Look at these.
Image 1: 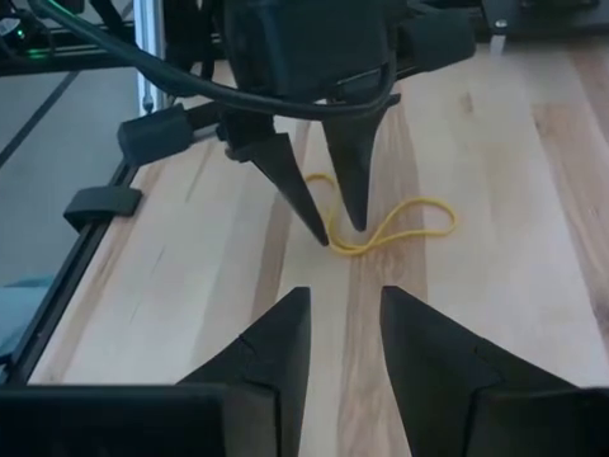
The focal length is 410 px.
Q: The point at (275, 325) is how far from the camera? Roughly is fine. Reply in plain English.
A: The point at (275, 325) appears at a camera distance of 8cm.
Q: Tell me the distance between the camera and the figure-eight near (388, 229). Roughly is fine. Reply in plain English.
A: The distance from the camera to the figure-eight near (388, 229) is 27cm.
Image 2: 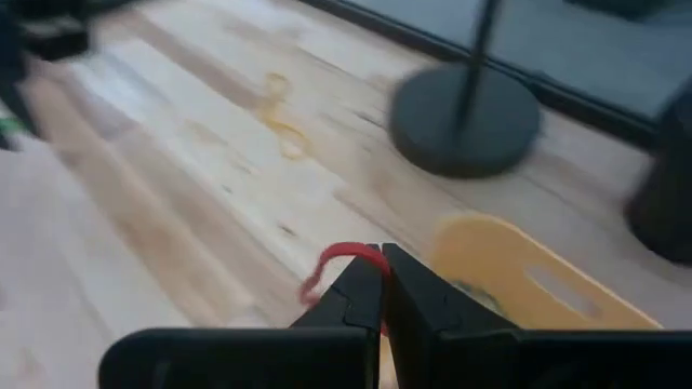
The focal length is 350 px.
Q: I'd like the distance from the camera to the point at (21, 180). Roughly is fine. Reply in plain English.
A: Relative to the camera, the point at (21, 180) sits at a depth of 35cm.
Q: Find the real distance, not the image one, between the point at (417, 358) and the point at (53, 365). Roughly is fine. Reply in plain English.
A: The distance from the point at (417, 358) to the point at (53, 365) is 30cm.
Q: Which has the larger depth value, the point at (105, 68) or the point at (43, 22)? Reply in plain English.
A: Between the point at (43, 22) and the point at (105, 68), the one that lies farther from the camera is the point at (105, 68).
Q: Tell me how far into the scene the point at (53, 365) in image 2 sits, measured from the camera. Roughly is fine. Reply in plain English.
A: Measured from the camera, the point at (53, 365) in image 2 is 25cm away.
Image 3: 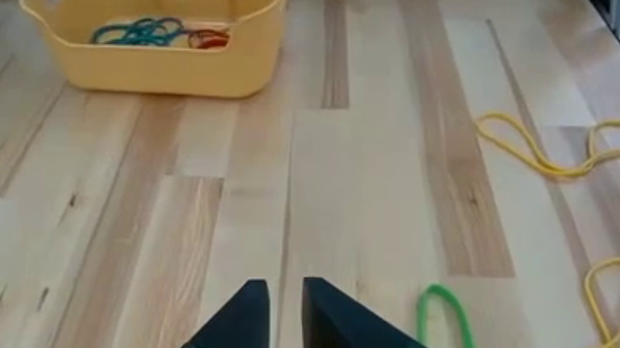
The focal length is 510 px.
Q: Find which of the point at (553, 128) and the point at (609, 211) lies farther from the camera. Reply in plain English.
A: Of the point at (553, 128) and the point at (609, 211), the one sitting further away is the point at (553, 128).
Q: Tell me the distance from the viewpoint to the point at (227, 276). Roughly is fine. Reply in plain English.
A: The distance from the camera to the point at (227, 276) is 30cm.
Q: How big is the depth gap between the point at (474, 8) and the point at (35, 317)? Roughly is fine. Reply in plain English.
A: Subtracting the depth of the point at (35, 317) from that of the point at (474, 8) gives 26cm.
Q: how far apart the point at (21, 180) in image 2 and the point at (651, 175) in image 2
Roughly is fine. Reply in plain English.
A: The segment joining the point at (21, 180) in image 2 and the point at (651, 175) in image 2 has a length of 57cm.
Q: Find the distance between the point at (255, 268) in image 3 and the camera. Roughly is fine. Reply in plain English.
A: The image puts the point at (255, 268) in image 3 at a depth of 30cm.
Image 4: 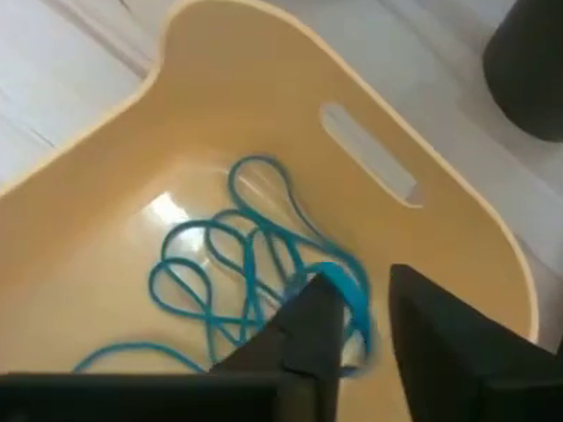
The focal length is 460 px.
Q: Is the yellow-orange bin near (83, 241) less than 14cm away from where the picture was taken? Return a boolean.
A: false
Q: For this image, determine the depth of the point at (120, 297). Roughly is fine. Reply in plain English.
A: The point at (120, 297) has a depth from the camera of 18cm.
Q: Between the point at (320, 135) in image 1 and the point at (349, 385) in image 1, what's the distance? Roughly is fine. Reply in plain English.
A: The direct distance between the point at (320, 135) in image 1 and the point at (349, 385) in image 1 works out to 21cm.
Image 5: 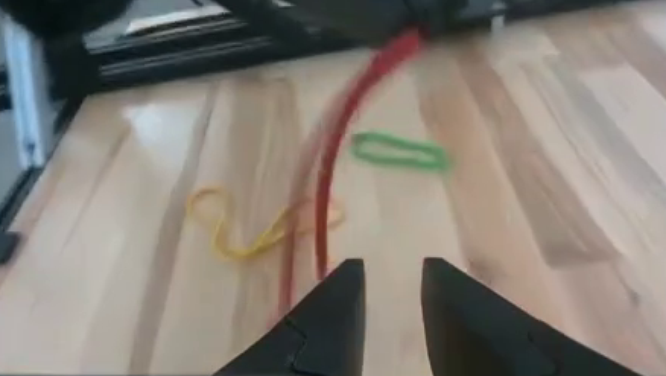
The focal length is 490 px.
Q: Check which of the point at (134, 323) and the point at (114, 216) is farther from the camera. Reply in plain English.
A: Of the point at (134, 323) and the point at (114, 216), the one with the larger depth is the point at (114, 216).
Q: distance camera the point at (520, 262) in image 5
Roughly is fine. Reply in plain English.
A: The point at (520, 262) in image 5 has a depth from the camera of 27cm.
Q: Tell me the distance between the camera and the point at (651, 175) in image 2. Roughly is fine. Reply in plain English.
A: Looking through the camera, the point at (651, 175) in image 2 is about 27cm away.
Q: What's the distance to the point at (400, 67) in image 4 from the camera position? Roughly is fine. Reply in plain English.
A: The point at (400, 67) in image 4 has a depth from the camera of 25cm.
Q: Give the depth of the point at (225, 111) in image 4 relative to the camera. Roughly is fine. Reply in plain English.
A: The camera is separated from the point at (225, 111) in image 4 by 18cm.
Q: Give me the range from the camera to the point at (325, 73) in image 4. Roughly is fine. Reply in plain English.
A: The point at (325, 73) in image 4 sits 14cm from the camera.
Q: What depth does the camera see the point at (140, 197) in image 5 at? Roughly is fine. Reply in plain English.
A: The image puts the point at (140, 197) in image 5 at a depth of 37cm.
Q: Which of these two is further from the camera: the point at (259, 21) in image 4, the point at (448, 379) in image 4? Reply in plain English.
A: Comparing the point at (259, 21) in image 4 with the point at (448, 379) in image 4, the object at greater depth is the point at (259, 21) in image 4.
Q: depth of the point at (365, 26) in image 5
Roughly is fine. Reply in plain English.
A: By my estimate, the point at (365, 26) in image 5 is 9cm from the camera.
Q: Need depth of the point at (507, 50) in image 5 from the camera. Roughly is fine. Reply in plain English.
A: The camera sees the point at (507, 50) in image 5 at a depth of 44cm.
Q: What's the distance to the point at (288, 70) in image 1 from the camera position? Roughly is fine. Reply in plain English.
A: Looking through the camera, the point at (288, 70) in image 1 is about 18cm away.
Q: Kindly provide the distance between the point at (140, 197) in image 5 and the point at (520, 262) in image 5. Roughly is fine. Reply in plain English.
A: The actual distance between the point at (140, 197) in image 5 and the point at (520, 262) in image 5 is close to 27cm.
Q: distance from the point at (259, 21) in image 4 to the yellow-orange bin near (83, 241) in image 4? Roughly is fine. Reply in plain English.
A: Measured point to point, the point at (259, 21) in image 4 and the yellow-orange bin near (83, 241) in image 4 are 11cm apart.
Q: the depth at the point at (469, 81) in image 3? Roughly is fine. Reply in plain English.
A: Looking through the camera, the point at (469, 81) in image 3 is about 44cm away.
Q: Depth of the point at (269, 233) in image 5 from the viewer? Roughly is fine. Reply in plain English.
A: By my estimate, the point at (269, 233) in image 5 is 32cm from the camera.
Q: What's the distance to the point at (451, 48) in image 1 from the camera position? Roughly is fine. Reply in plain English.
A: In camera coordinates, the point at (451, 48) in image 1 has a depth of 21cm.
